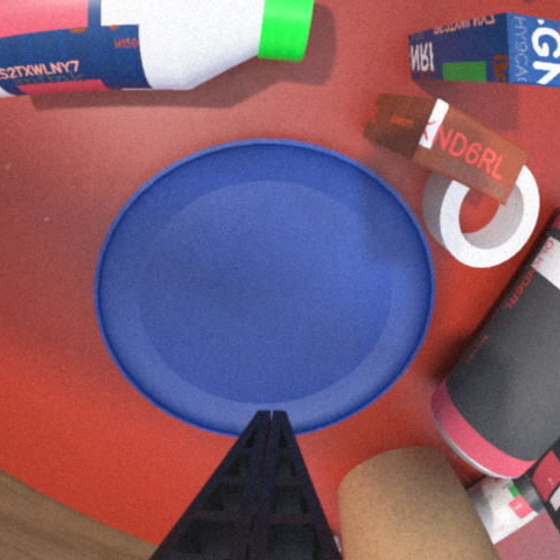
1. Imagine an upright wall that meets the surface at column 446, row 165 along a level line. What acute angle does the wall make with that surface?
90°
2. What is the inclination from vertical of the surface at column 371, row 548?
2°
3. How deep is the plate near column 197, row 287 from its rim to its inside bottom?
1 cm
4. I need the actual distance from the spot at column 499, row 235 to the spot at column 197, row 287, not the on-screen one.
13 cm
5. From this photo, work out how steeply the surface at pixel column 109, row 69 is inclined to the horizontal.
51°
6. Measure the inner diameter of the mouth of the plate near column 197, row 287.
14 cm
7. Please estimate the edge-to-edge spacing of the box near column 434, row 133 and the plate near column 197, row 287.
1 cm
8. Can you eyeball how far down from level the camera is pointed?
63°
